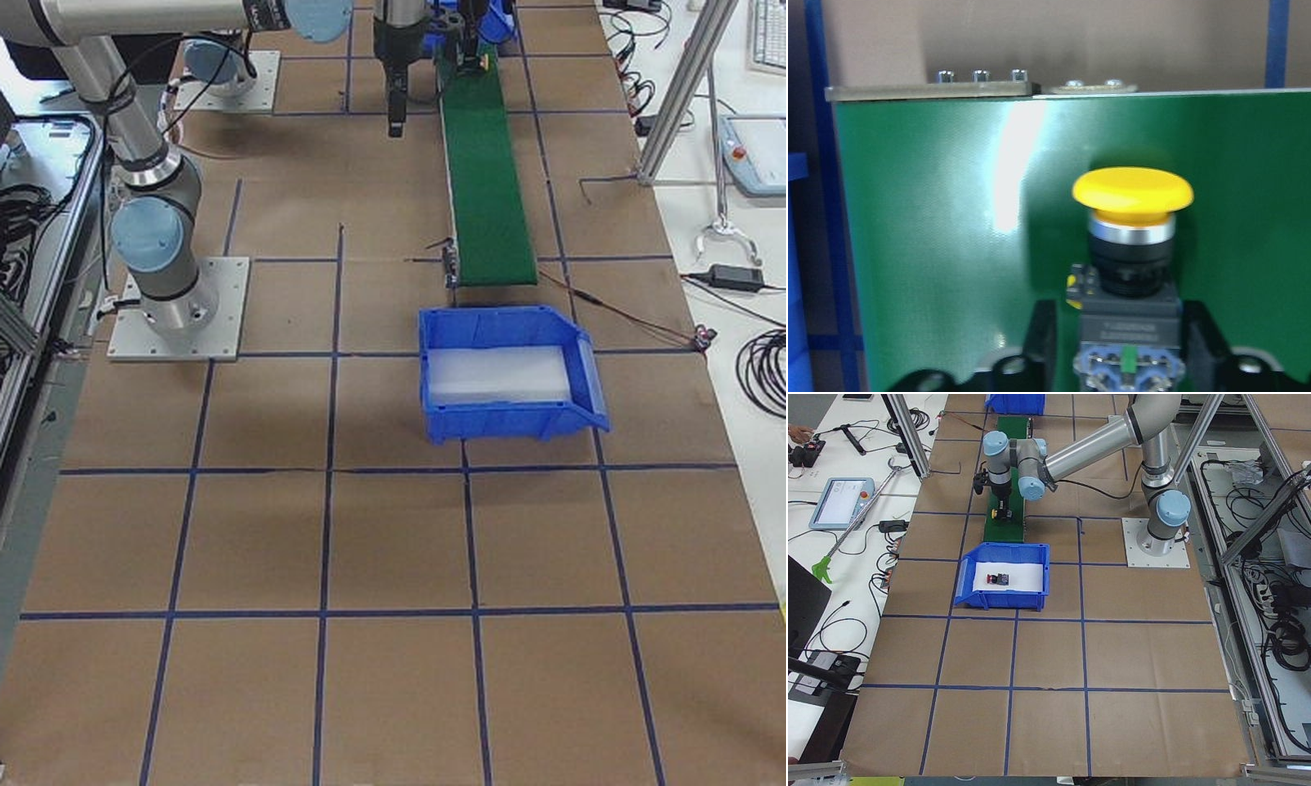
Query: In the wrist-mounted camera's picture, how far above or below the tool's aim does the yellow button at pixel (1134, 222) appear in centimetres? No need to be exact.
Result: Up by 4 cm
